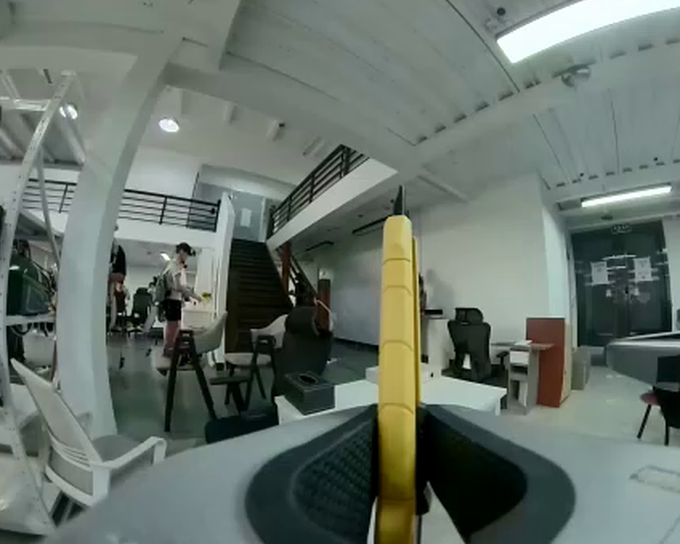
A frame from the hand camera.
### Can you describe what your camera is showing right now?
An upright yellow object stands between two dark gripper fingers, with an open indoor workspace of chairs, tables, a staircase and a person wearing a cap behind it.

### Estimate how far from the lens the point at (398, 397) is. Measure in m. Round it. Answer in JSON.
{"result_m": 0.1}

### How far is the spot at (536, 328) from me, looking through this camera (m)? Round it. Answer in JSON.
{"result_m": 2.0}

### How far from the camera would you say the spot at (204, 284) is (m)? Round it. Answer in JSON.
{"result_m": 5.2}

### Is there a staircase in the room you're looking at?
Yes, there is a staircase in the background.

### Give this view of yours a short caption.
Yellow object in a gripper, open workspace

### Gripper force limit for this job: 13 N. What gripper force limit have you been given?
13 N

